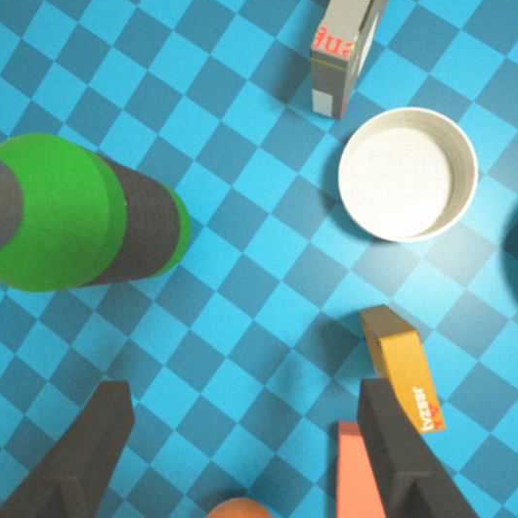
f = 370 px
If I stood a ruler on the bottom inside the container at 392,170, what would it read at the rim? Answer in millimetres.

18 mm

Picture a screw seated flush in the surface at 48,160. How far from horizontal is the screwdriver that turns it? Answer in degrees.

34 deg

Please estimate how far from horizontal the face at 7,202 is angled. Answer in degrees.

90 deg

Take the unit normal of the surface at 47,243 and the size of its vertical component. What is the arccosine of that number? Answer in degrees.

56 deg

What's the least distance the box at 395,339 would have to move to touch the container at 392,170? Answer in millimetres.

31 mm

